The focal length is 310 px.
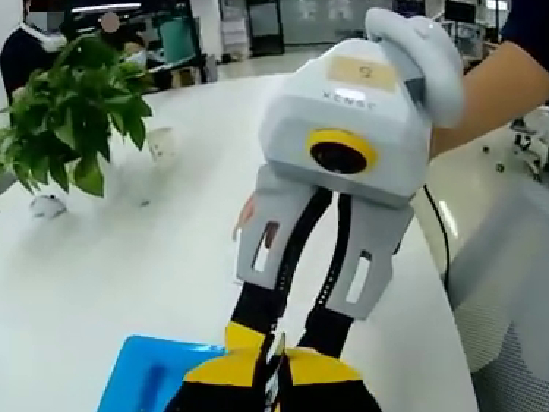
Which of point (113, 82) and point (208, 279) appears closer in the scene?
point (208, 279)

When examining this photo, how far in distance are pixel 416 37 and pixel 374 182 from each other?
0.066 metres

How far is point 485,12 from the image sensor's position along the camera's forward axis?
164.29 inches

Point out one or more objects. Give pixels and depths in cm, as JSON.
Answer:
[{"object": "container", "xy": [139, 389], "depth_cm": 25.1}]

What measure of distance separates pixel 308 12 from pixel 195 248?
6.419 metres

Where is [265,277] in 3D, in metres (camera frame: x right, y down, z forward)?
(-0.004, 0.036, 0.154)

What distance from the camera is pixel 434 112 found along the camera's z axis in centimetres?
11.4

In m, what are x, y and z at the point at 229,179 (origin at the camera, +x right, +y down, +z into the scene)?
(-0.091, -0.053, 0.617)

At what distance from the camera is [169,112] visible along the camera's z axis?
3.856ft

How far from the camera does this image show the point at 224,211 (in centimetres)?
52.1

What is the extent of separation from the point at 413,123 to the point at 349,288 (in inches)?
3.30

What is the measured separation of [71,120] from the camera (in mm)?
376

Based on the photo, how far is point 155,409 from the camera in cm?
23.8

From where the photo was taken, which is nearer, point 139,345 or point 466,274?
point 139,345

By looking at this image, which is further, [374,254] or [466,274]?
[466,274]

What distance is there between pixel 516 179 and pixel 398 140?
0.270m

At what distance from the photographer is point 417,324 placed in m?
0.297

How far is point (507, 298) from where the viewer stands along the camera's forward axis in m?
0.257
